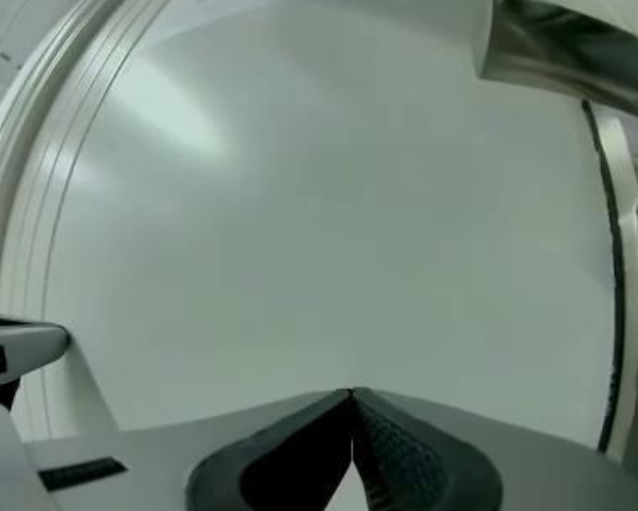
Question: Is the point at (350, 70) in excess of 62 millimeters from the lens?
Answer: Yes

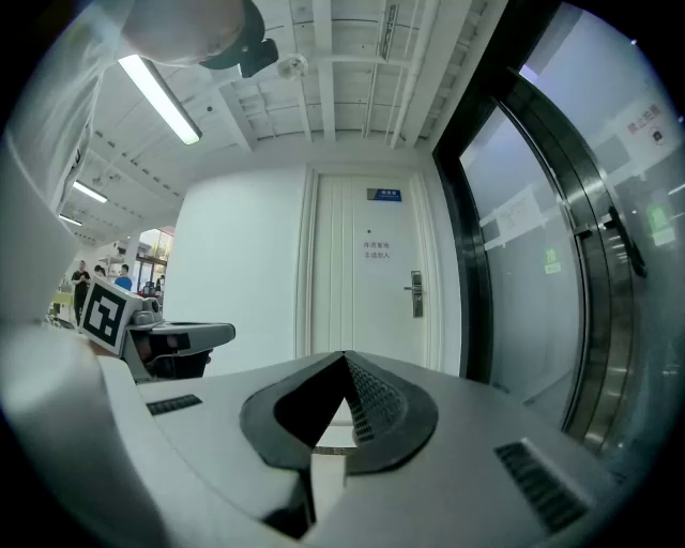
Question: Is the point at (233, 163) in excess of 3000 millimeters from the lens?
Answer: No

